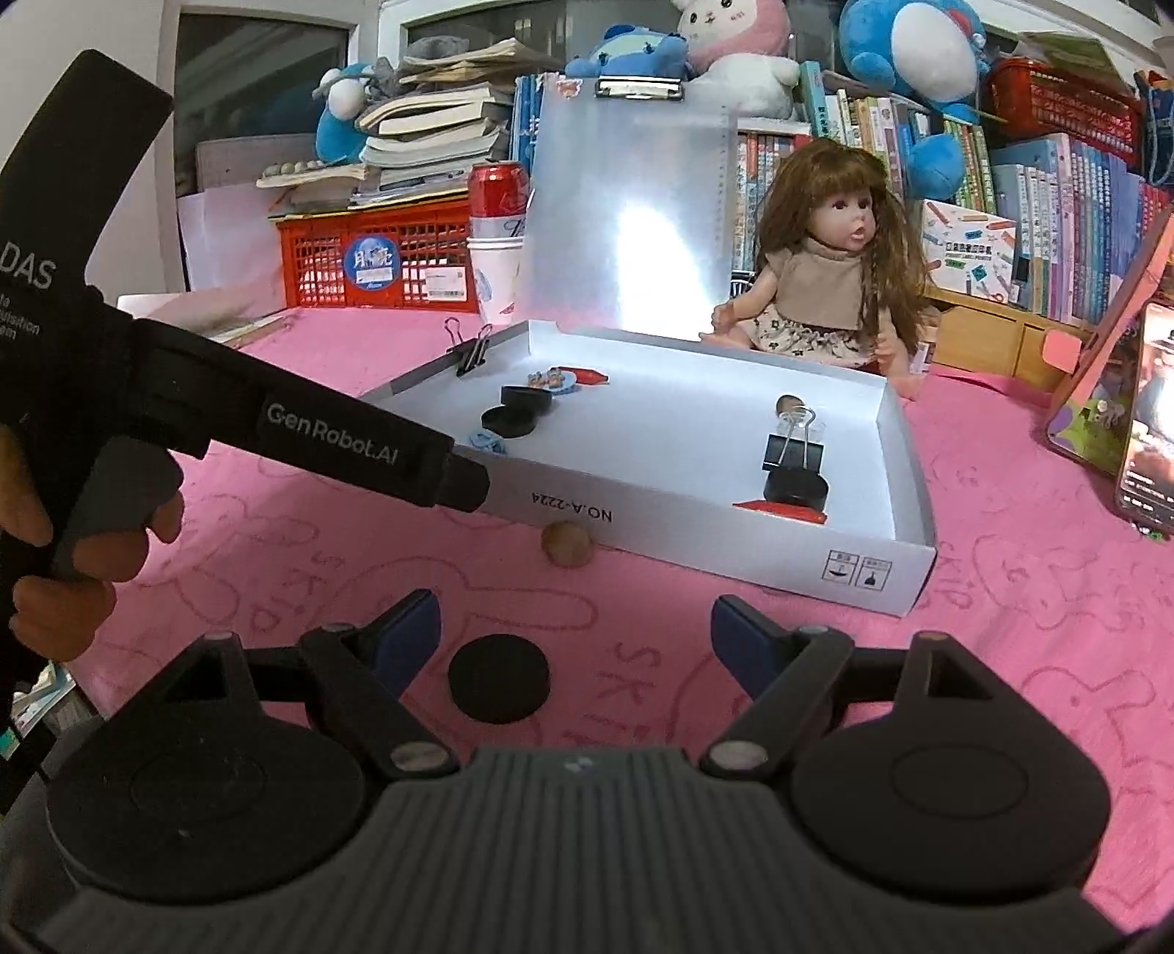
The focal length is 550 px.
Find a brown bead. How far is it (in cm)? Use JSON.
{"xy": [569, 548], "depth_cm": 22.8}
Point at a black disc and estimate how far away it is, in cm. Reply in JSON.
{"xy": [499, 677], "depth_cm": 16.8}
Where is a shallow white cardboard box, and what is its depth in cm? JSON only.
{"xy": [650, 459], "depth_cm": 31.2}
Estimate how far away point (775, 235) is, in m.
0.48
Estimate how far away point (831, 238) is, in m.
0.44
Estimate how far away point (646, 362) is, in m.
0.43
